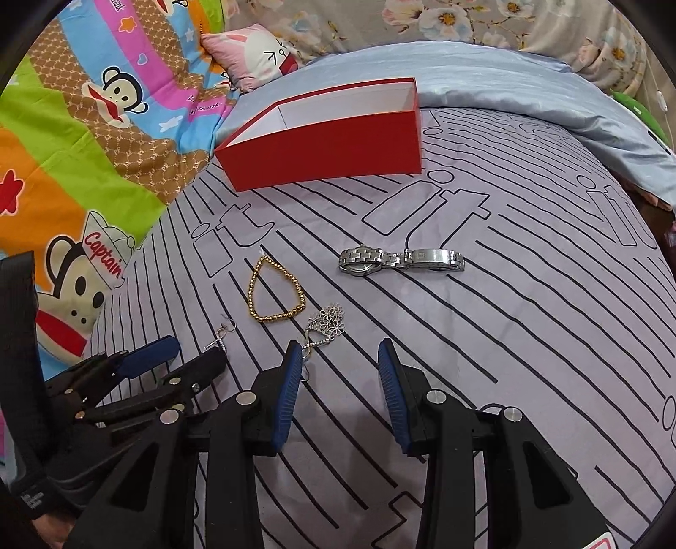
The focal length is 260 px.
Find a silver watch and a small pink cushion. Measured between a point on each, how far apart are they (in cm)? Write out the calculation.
Silver watch: at (362, 260), depth ≈ 17.8 cm
Small pink cushion: at (259, 67), depth ≈ 69.4 cm
Difference in the image plane ≈ 85.2 cm
Depth difference = 69.4 - 17.8 = 51.6 cm
Straight-line distance = sqrt(difference in the image plane^2 + depth difference^2) = sqrt(85.2^2 + 51.6^2) = 99.6 cm
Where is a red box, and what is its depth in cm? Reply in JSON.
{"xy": [362, 128], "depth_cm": 20.2}
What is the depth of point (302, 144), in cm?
22.8
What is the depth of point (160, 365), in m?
0.18
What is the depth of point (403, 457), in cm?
10.6
